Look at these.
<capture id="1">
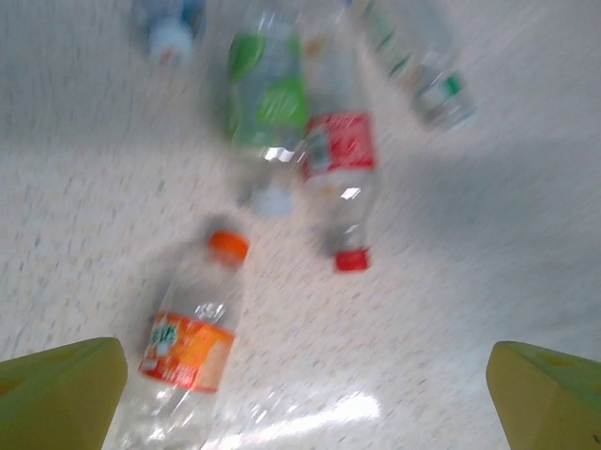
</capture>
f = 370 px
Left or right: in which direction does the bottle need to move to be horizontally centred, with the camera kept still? right
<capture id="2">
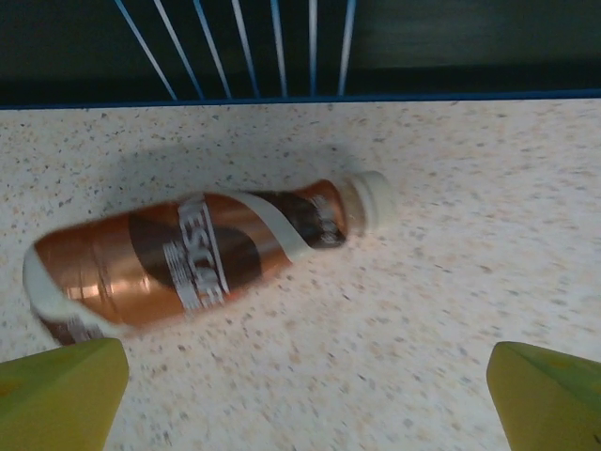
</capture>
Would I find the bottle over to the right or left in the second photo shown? left
